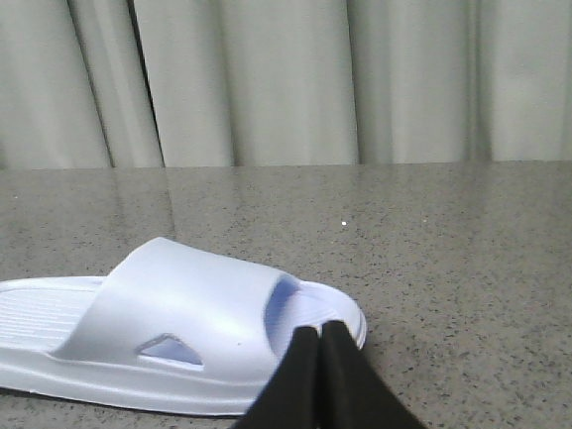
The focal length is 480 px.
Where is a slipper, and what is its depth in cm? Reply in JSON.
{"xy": [183, 332], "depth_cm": 22.2}
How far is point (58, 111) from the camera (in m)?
0.64
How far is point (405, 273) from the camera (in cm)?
34.8
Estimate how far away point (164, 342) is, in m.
0.23
